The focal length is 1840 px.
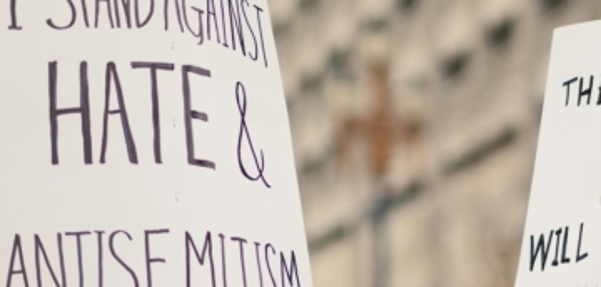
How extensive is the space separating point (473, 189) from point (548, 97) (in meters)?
28.4

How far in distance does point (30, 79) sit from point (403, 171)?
33.9m

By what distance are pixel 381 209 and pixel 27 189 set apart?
19.7 meters

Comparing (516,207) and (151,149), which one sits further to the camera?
(516,207)

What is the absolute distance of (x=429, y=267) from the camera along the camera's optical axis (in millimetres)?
35062

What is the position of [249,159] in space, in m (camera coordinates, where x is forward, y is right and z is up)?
(4.42, -0.12, -0.04)

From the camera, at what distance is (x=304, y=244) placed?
175 inches

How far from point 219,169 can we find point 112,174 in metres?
0.26

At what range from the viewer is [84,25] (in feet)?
14.2

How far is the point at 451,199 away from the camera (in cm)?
3402

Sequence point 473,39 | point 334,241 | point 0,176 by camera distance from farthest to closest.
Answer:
point 334,241 > point 473,39 > point 0,176

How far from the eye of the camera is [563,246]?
4.69m

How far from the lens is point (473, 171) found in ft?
111

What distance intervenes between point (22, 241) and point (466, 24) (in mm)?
31571

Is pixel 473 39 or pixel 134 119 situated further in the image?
pixel 473 39

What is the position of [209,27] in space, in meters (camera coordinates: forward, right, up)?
(4.46, -0.22, 0.28)

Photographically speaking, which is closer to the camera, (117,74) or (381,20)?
(117,74)

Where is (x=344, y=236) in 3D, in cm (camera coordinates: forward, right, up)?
(4446, 107, -224)

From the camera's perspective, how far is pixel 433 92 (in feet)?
119

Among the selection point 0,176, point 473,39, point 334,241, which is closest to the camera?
point 0,176

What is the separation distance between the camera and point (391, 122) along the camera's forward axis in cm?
2358

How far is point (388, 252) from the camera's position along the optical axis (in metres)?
39.0

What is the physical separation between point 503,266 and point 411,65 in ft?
43.2
